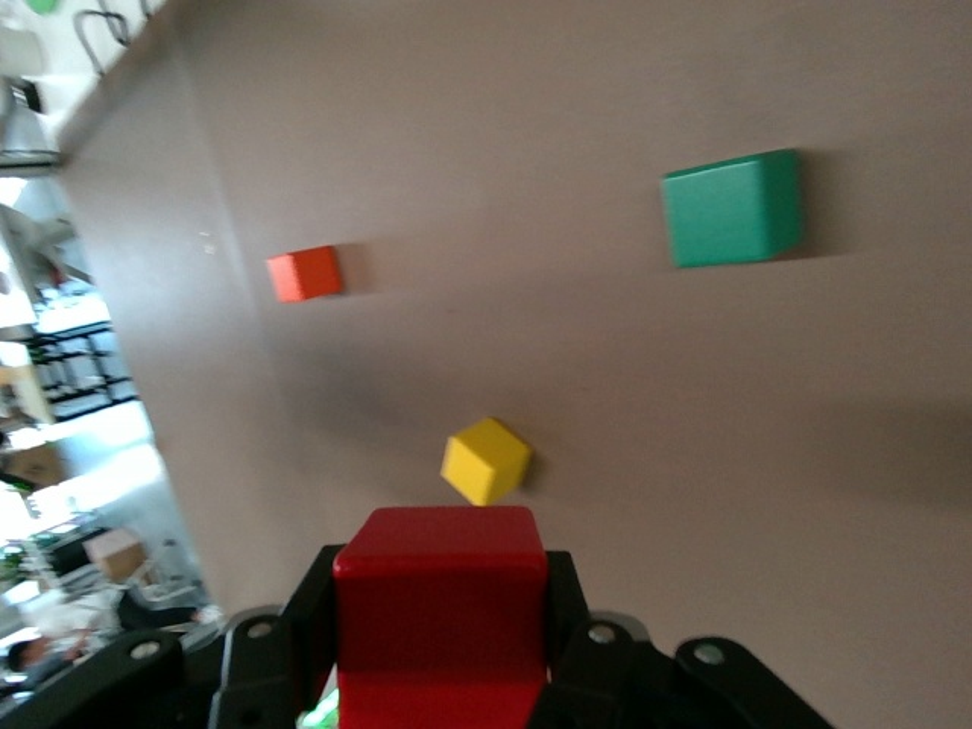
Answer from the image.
Q: How wide must the gripper open to fit around the green cube (m)? Format: JSON
A: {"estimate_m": 0.049}
Q: Check the length of the green cube. (in m) Format: JSON
A: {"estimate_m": 0.069}
Q: Roughly how far is the green cube at 731,211 from the red block at 441,585 in the actual scene (m)? Format: JSON
A: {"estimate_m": 0.234}
